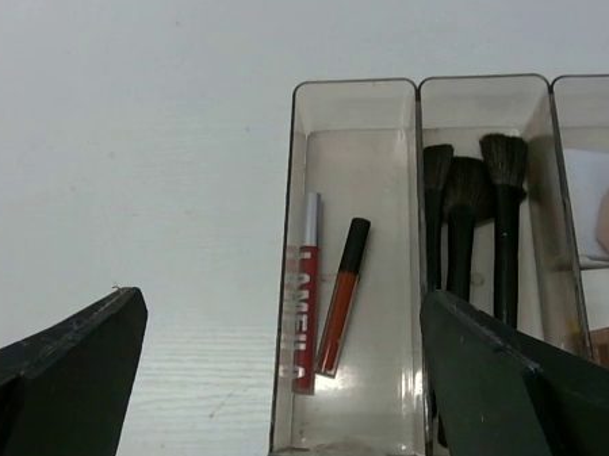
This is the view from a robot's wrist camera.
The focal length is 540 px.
Q: What is the distance that the fingertips are from the black cap (cm)?
A: about 21.1 centimetres
Q: How much more forward travel do the fingers need to be level with the black-handled makeup brush near (505, 152) (cm)?
A: about 18.8 centimetres
Q: sideways offset the black-handled makeup brush near (505, 152) vs gripper
[cm]
A: right 14.9 centimetres
